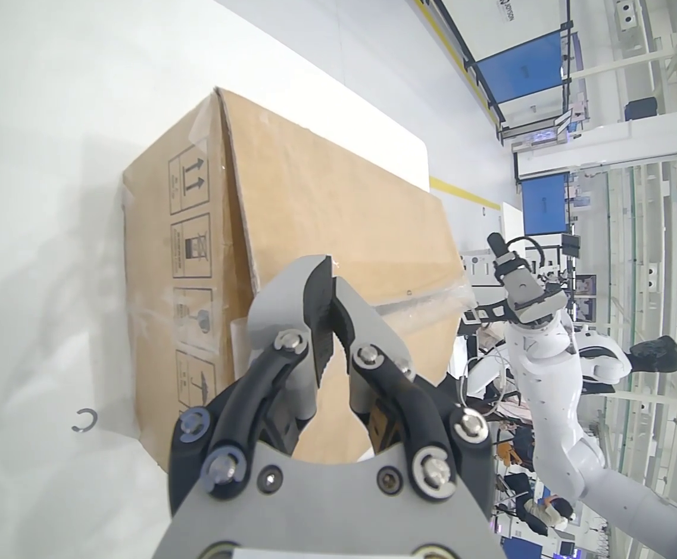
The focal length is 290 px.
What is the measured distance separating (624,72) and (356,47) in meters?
5.159

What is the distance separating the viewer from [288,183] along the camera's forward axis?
157 millimetres

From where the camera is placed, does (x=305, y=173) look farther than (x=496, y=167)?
No

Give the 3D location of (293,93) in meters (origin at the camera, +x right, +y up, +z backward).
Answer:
(-0.062, 0.255, -0.382)

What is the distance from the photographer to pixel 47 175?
0.633 feet

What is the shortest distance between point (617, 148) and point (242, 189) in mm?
6547

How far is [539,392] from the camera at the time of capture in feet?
1.650

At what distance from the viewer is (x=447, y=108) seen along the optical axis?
9.312 feet

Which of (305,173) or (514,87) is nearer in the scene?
(305,173)

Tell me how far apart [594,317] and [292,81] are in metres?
6.972

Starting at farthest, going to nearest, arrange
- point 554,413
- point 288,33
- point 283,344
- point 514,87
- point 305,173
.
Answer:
point 514,87 → point 288,33 → point 554,413 → point 305,173 → point 283,344

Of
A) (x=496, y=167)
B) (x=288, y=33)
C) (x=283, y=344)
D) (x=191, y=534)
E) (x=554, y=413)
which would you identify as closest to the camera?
(x=191, y=534)

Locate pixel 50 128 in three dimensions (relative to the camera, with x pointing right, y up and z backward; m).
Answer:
(-0.217, 0.114, -0.193)

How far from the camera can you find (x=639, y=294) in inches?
191.60

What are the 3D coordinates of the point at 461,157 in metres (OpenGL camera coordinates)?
(1.379, 1.381, -3.203)

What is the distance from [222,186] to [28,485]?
0.263 m

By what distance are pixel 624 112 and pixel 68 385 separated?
6.720 m

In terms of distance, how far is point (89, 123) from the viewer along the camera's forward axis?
211mm

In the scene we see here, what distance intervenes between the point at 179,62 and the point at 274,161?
22.6 centimetres

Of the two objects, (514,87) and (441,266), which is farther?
(514,87)

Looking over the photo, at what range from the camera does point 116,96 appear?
225 mm

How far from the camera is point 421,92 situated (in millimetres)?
2346

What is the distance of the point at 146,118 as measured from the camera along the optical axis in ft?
0.800
